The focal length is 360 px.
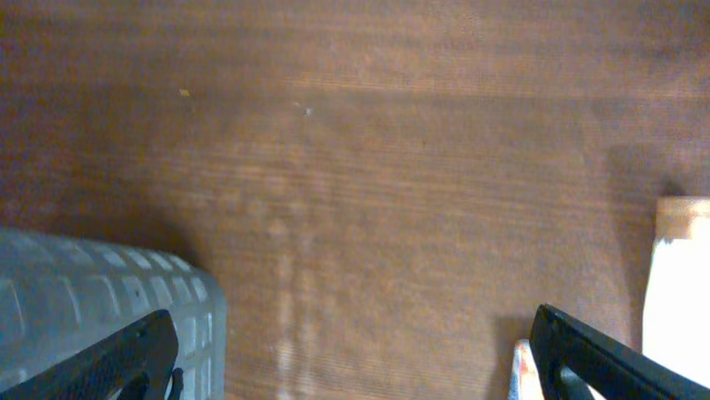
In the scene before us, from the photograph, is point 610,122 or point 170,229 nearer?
point 610,122

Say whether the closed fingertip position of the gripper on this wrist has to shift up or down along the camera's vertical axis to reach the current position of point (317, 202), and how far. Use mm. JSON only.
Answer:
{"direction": "up", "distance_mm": 32}

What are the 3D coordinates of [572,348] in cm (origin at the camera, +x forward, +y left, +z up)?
(7.6, -4.6, -3.1)

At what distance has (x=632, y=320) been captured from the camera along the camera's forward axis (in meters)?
0.253

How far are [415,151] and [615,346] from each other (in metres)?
0.238

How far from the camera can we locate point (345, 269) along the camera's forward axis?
29.5cm

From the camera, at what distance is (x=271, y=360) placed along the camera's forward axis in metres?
0.294

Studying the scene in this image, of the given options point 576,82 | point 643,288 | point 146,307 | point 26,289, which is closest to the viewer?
point 26,289

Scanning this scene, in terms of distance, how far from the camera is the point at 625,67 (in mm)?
279

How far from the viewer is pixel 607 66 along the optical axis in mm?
281

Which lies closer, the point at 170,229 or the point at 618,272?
the point at 618,272

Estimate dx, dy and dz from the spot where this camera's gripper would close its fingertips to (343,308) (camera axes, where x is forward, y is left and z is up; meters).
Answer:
(0.195, 0.010, -0.053)

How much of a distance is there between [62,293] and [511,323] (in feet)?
0.892

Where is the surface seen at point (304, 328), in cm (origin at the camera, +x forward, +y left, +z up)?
(29.3, 4.3, -10.4)

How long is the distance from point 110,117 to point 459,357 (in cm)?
39.4

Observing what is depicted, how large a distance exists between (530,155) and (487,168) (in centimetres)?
3.5

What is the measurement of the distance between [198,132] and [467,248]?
26.3 centimetres

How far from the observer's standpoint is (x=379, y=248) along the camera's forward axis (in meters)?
0.293

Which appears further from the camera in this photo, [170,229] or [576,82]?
[170,229]

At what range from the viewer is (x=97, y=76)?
37.1 cm

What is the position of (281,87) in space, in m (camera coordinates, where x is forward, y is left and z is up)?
(0.330, 0.069, 0.104)

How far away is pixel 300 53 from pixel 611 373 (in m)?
0.330

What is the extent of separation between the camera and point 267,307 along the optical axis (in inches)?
11.87

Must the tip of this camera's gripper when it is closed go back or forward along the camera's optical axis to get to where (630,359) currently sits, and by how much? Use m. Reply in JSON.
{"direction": "back", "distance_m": 0.028}

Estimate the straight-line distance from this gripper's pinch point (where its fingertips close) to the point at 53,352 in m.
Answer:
0.128

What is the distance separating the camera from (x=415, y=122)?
0.993ft

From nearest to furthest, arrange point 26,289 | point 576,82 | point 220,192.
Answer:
point 26,289 < point 576,82 < point 220,192
